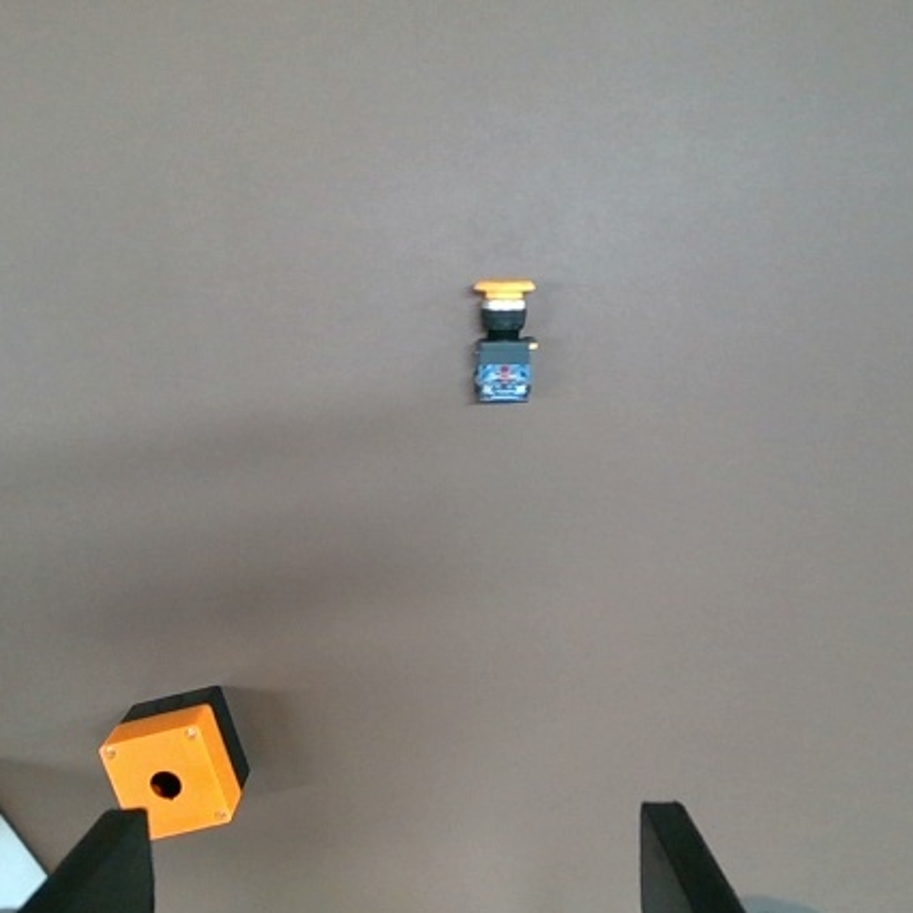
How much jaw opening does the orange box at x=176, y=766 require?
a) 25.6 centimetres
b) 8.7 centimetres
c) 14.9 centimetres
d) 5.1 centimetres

b

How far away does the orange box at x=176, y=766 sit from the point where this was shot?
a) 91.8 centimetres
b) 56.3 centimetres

b

